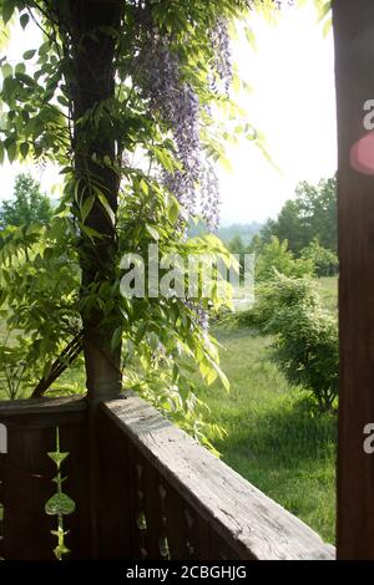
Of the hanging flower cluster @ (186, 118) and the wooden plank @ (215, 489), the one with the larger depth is the hanging flower cluster.
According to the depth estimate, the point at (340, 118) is 231 centimetres from the camera.
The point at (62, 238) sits 311 centimetres from the camera.
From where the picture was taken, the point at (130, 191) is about 327 centimetres away.
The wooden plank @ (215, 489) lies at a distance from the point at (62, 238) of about 97 centimetres.
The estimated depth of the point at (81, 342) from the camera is 327 centimetres.
